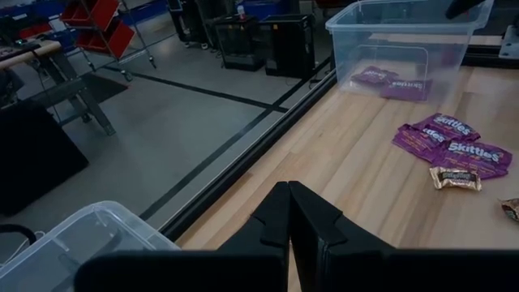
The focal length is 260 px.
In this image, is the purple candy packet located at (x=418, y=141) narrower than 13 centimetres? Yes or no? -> Yes
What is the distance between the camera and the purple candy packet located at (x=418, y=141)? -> Approx. 41.1 centimetres
